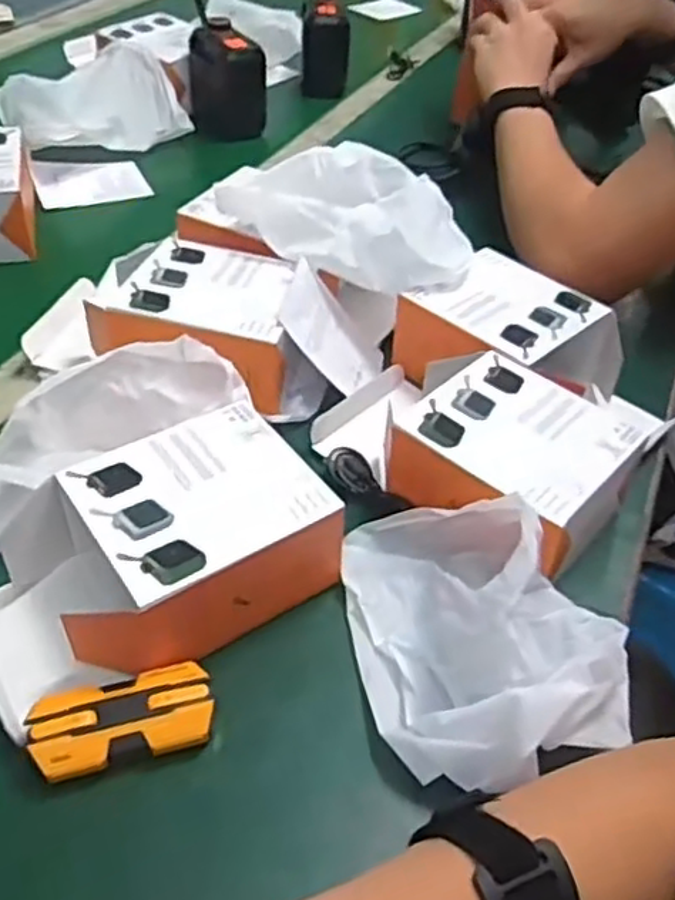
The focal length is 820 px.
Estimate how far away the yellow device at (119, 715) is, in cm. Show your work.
Opposite edges: (25, 746), (214, 699)
Physical size ≈ 8.7 cm
Size in the image = √((214 - 25)² + (746 - 699)²) = 195 px
Distance from the camera = focal length × physical size / size in the image = 820 × 8.7 / 195 = 36.6 cm
